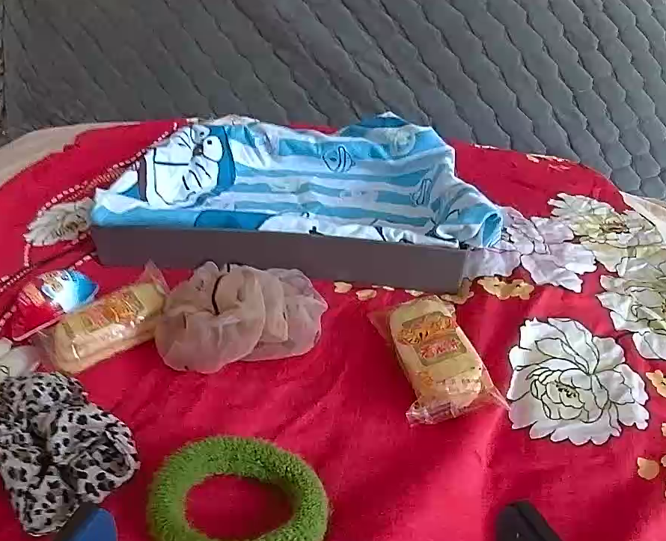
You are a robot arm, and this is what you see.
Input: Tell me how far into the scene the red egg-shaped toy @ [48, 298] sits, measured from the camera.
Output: I'd estimate 26.9 cm.
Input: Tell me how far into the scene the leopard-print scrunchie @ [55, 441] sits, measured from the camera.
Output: I'd estimate 17.9 cm.
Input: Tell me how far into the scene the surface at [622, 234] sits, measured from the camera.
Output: I'd estimate 42.3 cm.
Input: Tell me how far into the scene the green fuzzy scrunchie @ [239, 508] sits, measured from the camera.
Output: I'd estimate 18.2 cm.
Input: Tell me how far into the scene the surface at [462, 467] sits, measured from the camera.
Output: I'd estimate 19.9 cm.
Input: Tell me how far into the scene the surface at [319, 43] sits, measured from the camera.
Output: I'd estimate 67.1 cm.
